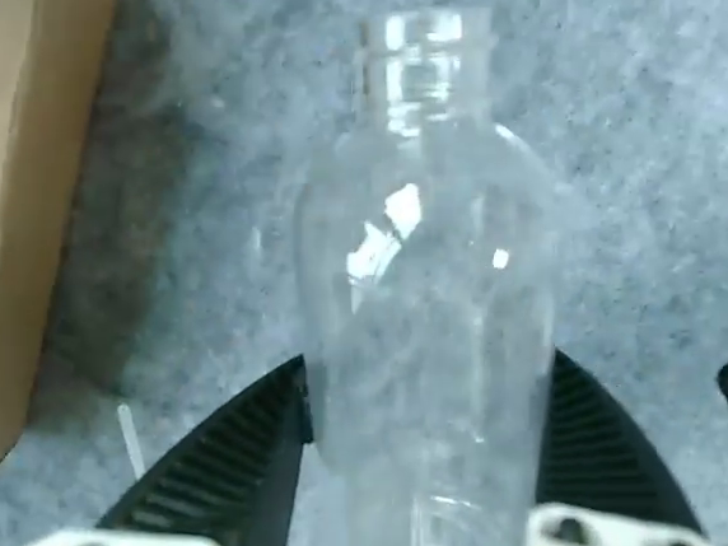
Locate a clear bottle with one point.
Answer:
(427, 234)

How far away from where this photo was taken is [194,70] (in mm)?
135

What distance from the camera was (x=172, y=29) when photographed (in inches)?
5.17

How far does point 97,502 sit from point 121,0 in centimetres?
15.5

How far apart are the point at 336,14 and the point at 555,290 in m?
0.088

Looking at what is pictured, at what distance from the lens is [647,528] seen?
0.249 feet

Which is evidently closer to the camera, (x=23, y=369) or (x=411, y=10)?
(x=411, y=10)

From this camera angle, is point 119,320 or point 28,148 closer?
point 28,148

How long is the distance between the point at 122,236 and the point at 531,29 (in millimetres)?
113

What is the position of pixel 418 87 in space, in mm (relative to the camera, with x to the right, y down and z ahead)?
(12, -41, 130)

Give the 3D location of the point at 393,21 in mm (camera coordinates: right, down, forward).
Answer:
(7, -56, 129)

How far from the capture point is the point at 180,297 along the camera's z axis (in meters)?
0.159

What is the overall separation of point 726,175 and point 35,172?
158 millimetres

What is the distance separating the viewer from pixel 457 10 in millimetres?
129

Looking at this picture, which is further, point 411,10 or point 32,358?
point 32,358

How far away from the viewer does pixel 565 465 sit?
0.304ft

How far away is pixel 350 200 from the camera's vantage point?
0.453 ft

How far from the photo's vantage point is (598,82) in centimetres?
13.5
